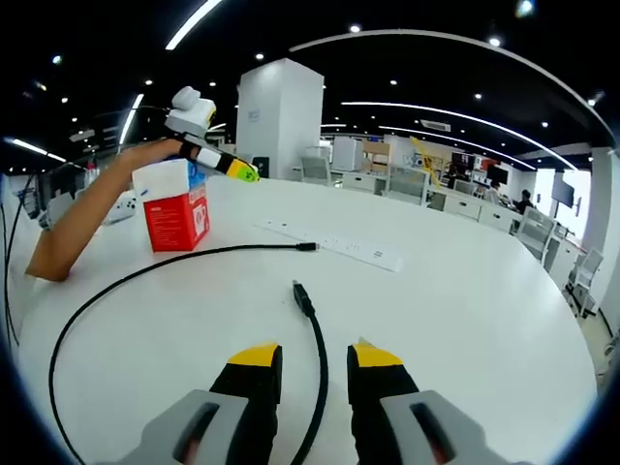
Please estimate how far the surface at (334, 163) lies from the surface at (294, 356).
2532 mm
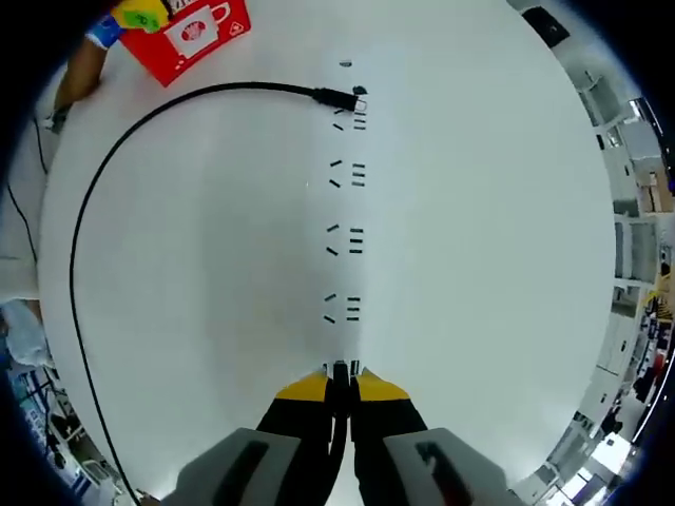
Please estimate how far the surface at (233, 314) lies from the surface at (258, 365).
40 mm
